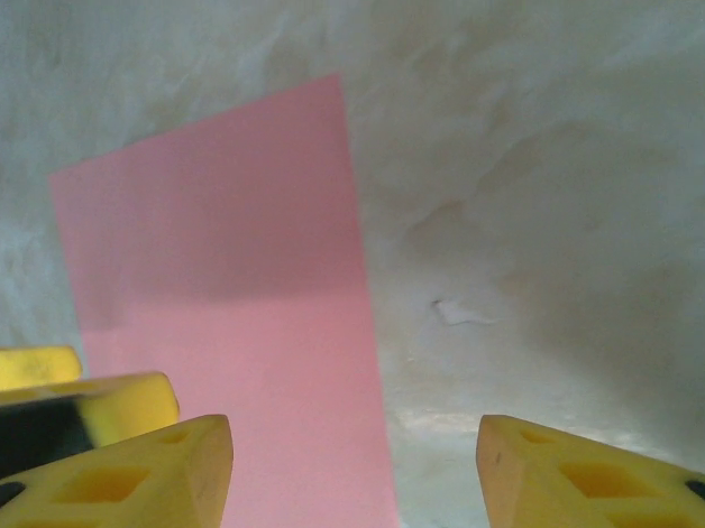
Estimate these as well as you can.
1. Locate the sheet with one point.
(x=230, y=288)
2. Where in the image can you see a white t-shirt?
I'd need a view that shows the white t-shirt, and this one doesn't.
